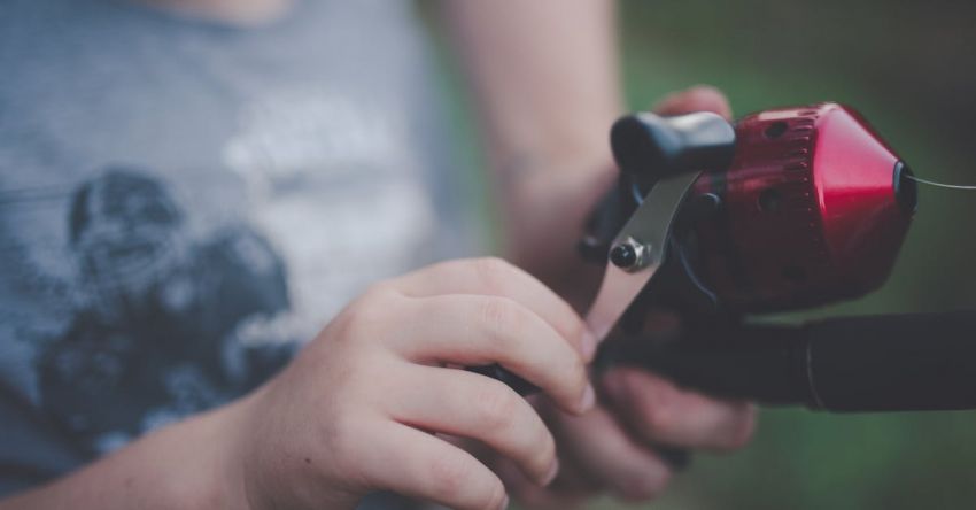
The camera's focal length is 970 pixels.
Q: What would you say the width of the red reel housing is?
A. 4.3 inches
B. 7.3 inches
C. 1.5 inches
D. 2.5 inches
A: D
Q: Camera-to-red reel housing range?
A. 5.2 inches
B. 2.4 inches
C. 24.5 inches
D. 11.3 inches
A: D
